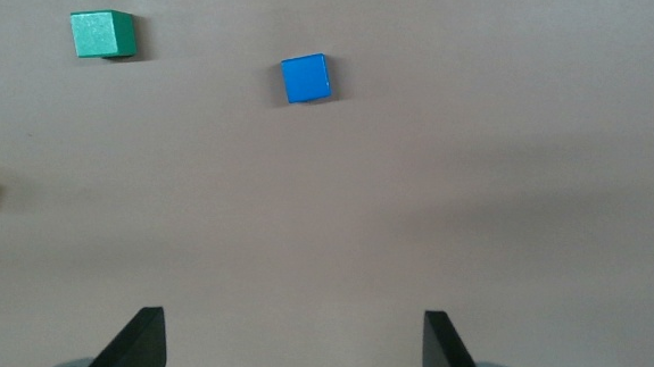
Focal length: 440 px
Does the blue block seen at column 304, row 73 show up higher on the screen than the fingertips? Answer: yes
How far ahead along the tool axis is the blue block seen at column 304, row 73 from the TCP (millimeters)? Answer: 358 millimetres
